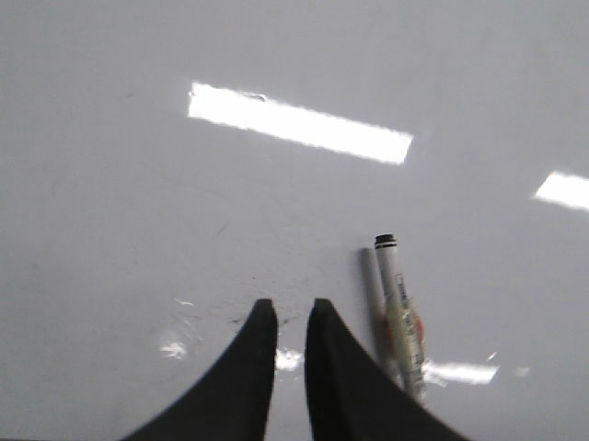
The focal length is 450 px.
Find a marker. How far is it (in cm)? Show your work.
Position in the image: (401, 319)
Endpoints: (387, 322), (415, 316)
Apparent span = √((415 - 387)² + (322 - 316)²) = 29 px
Physical span ≈ 1.9 cm
Depth = focal length · physical span / apparent span = 450 · 1.9 / 29 = 29.5 cm
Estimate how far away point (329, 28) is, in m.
0.351
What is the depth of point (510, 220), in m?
0.391
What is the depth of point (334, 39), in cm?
35.1
